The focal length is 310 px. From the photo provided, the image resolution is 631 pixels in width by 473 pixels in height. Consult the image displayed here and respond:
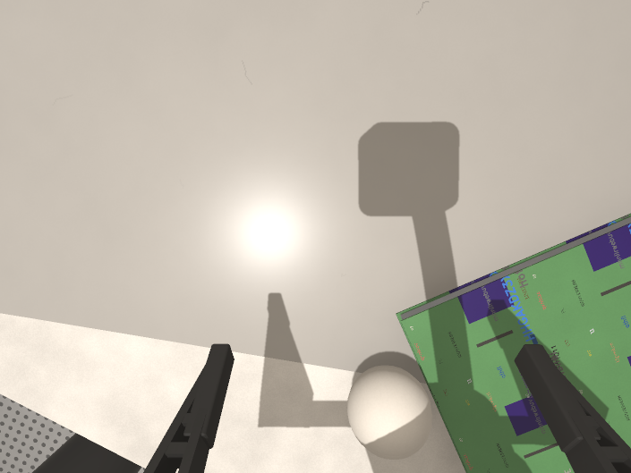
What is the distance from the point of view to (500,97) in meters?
0.170

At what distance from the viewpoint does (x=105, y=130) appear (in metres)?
0.176

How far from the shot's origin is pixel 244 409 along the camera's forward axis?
18.9 cm

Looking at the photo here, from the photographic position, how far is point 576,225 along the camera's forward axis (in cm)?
17.5

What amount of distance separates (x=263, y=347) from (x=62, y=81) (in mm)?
187

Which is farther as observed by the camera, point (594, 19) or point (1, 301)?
point (1, 301)

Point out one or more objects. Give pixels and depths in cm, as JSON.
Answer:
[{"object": "ball", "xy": [389, 412], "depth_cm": 14.4}, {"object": "book", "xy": [553, 312], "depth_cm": 16.6}]

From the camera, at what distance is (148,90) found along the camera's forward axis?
6.83 inches

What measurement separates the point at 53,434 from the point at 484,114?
144.9cm

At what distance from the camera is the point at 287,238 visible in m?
0.179

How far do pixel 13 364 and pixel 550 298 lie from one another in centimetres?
31.0

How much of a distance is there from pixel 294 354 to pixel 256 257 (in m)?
0.061

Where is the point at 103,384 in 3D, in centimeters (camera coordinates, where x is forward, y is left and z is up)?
(19.0, 12.8, -9.0)

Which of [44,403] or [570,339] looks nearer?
[570,339]

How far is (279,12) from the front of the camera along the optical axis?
0.553ft

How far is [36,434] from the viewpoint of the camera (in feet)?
3.338

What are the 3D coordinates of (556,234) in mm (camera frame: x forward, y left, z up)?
(175, -134, 1)
